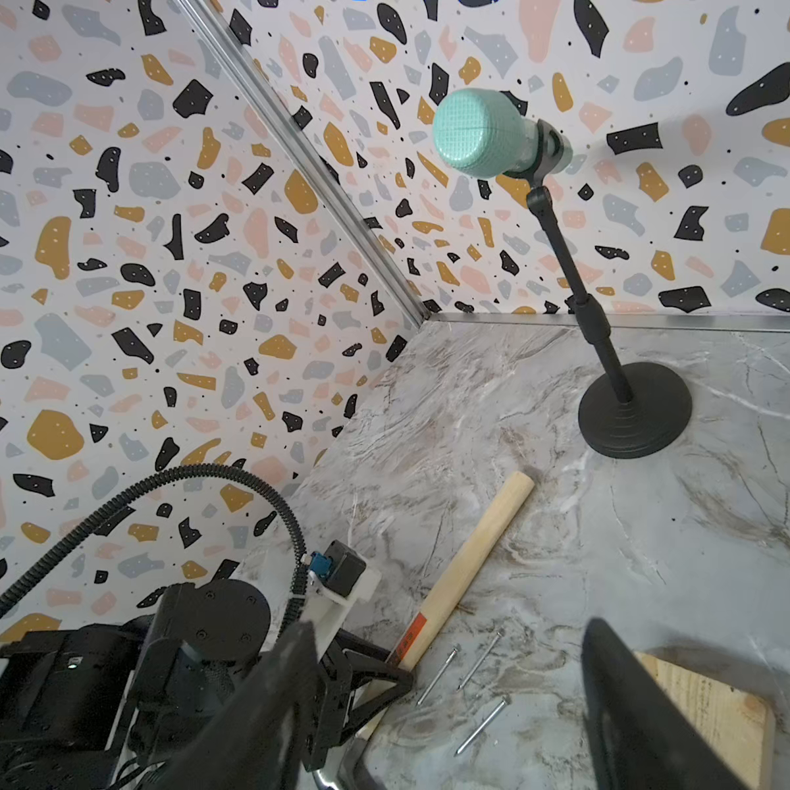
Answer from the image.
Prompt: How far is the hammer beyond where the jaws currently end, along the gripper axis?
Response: 319 mm.

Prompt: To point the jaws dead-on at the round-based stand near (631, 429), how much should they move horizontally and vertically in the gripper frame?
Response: Right by 183 mm; down by 145 mm.

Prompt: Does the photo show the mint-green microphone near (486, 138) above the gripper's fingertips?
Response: Yes.

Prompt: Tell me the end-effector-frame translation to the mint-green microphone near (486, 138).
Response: Right by 19 mm; up by 95 mm; forward by 216 mm.

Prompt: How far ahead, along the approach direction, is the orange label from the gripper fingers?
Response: 235 mm.

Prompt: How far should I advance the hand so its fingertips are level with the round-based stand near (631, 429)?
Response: 326 mm.

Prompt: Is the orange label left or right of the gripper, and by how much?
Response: Left by 30 mm.

